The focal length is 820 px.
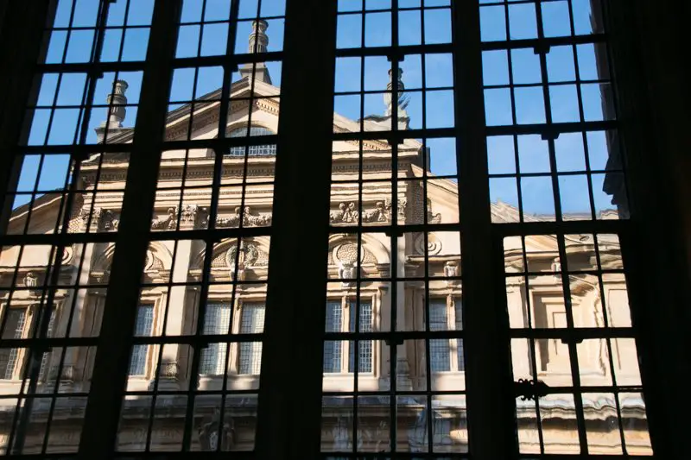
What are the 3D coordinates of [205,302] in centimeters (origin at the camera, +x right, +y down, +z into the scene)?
(-135, 70, 791)

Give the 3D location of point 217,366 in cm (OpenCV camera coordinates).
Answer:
(-121, 128, 771)

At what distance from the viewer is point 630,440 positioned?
6.92 metres

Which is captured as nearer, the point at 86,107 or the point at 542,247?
the point at 542,247

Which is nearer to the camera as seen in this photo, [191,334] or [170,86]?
[191,334]

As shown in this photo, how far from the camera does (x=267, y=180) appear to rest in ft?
28.8

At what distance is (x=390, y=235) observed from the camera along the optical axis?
8031 mm

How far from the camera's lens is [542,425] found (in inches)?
279

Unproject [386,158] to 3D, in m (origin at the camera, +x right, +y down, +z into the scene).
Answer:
(0.43, -0.75, 8.55)

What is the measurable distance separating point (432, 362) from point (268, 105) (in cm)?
347

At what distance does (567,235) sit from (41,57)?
6.37 metres

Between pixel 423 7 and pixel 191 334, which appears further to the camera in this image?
pixel 423 7

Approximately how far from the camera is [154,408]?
298 inches

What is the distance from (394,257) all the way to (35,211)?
3920 mm

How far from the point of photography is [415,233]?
824 centimetres

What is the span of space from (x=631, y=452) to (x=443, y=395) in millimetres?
1631

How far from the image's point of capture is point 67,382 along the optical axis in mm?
7855

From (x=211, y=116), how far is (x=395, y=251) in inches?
106

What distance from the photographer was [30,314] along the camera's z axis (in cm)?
825

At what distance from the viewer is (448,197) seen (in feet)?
27.2

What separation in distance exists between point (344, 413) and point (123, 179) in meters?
3.73
